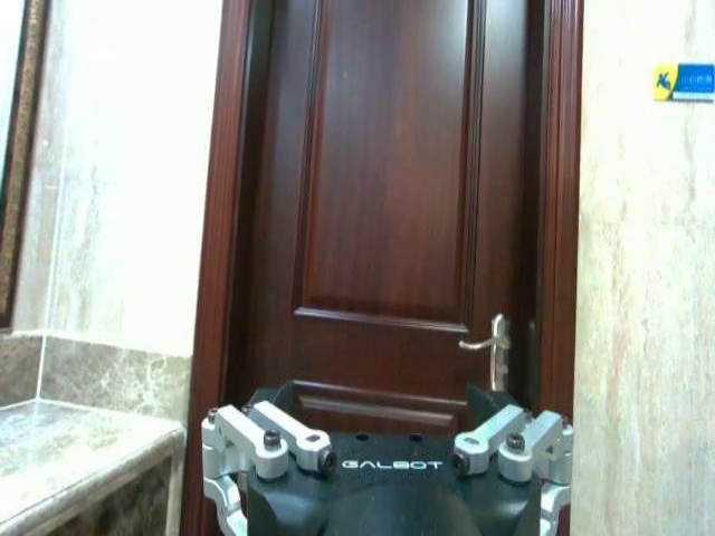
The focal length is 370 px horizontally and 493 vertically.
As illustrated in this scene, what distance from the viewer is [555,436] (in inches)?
5.61

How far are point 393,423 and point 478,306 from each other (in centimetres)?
29.9

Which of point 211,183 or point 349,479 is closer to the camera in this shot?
point 349,479

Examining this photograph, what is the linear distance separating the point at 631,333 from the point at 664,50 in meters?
0.48

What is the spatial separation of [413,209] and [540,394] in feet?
1.40

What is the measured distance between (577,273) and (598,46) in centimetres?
40.1

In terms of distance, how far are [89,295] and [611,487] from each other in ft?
3.97

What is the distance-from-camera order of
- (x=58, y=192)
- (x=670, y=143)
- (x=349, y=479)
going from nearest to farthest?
(x=349, y=479)
(x=670, y=143)
(x=58, y=192)

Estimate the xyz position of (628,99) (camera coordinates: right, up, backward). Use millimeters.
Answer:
(589, 288, -806)

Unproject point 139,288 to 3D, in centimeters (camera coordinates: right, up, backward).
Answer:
(-53.4, -3.0, -85.4)

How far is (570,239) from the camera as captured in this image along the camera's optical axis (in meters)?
0.77

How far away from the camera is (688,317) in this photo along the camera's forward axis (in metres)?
0.76

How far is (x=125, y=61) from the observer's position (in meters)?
0.91

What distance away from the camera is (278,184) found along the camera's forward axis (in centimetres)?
94.7

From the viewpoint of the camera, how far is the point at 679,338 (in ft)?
2.49

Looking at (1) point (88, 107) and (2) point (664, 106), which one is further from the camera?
(1) point (88, 107)

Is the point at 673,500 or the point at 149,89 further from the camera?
the point at 149,89

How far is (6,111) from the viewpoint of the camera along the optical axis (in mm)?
766

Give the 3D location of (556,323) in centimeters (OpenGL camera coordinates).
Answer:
(40.6, -8.1, -76.2)

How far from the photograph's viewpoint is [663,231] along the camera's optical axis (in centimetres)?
77.6

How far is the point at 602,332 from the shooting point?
0.77 metres

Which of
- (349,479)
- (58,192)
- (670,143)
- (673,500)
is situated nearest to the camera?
(349,479)

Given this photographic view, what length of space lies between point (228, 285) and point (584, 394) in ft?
2.62
